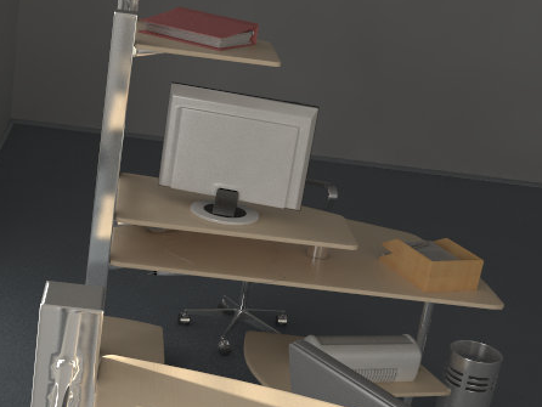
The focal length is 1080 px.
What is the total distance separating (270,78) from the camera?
26.8ft

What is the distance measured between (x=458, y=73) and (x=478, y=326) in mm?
3144

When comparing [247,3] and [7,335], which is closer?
[7,335]

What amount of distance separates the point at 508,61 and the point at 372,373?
188 inches

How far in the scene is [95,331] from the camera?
1211 millimetres

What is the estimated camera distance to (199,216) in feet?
12.3

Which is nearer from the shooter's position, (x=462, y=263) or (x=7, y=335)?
(x=462, y=263)

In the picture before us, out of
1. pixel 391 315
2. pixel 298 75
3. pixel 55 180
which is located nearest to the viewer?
pixel 391 315

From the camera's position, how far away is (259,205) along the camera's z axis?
3.98m

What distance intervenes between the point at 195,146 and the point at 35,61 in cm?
451

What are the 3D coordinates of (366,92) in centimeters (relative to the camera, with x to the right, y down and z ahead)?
(71, -83, 828)

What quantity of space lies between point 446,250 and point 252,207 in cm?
76

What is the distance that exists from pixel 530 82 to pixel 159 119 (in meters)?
2.80

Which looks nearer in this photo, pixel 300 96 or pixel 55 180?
pixel 55 180

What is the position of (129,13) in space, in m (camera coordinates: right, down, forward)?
(-0.45, -0.59, 3.40)

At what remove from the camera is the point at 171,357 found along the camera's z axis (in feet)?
15.3

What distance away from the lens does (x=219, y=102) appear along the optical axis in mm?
3740

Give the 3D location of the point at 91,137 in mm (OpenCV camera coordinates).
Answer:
(-1334, -489, 7984)

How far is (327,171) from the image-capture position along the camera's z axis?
26.5 ft

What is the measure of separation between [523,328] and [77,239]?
242 cm

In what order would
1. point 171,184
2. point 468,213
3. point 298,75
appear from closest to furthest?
point 171,184 → point 468,213 → point 298,75

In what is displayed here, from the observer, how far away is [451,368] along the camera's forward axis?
4.46 metres

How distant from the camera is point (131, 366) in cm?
129
